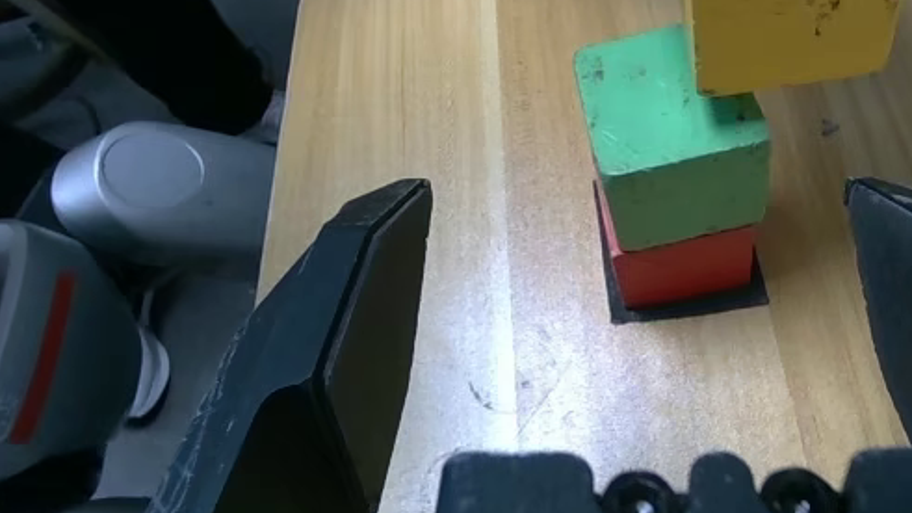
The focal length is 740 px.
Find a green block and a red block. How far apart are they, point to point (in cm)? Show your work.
Green block: pixel (680, 157), depth ≈ 16.8 cm
Red block: pixel (706, 264), depth ≈ 20.7 cm
Difference in the image plane ≈ 3.2 cm
Depth difference = 20.7 - 16.8 = 3.9 cm
Straight-line distance = √(difference in the image plane² + depth difference²) = √(3.2² + 3.9²) = 5.0 cm
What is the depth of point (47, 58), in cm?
127.2
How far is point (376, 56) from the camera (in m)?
0.302
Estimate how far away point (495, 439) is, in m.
0.209
